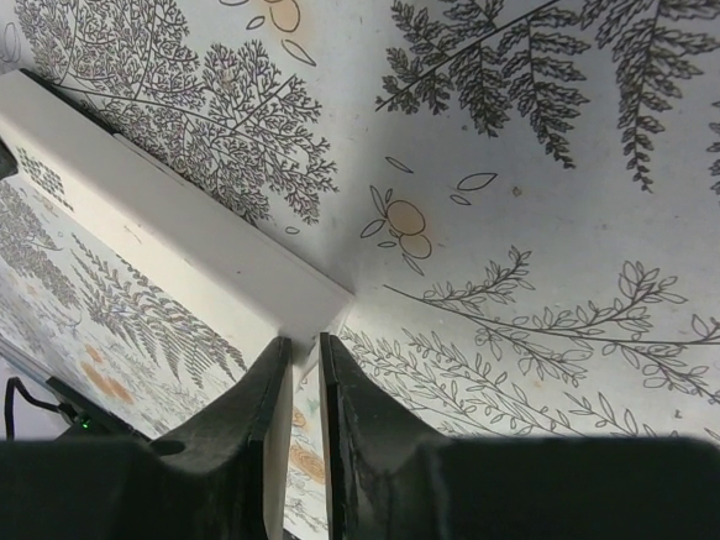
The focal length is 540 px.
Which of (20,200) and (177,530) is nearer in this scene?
(177,530)

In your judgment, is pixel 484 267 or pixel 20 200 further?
pixel 20 200

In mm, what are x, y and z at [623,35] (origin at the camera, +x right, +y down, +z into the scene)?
(39, -35, 84)

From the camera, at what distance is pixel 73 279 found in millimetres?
303

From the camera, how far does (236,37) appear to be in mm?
126

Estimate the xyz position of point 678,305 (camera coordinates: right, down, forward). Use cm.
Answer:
(5.9, 0.7, 10.5)

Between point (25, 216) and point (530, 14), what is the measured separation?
0.297m

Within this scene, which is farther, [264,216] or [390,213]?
[264,216]

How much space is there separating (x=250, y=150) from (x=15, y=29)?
0.109m

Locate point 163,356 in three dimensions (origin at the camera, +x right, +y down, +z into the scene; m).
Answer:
(-0.111, 0.049, 0.290)

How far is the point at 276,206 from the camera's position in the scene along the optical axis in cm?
15.5

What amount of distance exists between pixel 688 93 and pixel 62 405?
23.41 inches

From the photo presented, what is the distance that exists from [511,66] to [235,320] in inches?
3.90

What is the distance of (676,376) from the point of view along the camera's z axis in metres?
0.114

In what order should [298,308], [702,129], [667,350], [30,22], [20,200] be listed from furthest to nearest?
[20,200] > [30,22] > [298,308] > [667,350] > [702,129]

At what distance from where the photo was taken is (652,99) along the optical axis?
87mm

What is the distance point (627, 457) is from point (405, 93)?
8.9 cm

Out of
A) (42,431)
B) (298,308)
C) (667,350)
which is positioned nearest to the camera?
(667,350)

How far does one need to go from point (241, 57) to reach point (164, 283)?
0.076 m

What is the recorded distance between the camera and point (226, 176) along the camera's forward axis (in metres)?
0.160

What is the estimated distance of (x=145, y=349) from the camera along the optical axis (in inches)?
11.88

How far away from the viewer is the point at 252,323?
14.8 centimetres

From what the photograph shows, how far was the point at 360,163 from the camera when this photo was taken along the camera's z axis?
12.7 cm
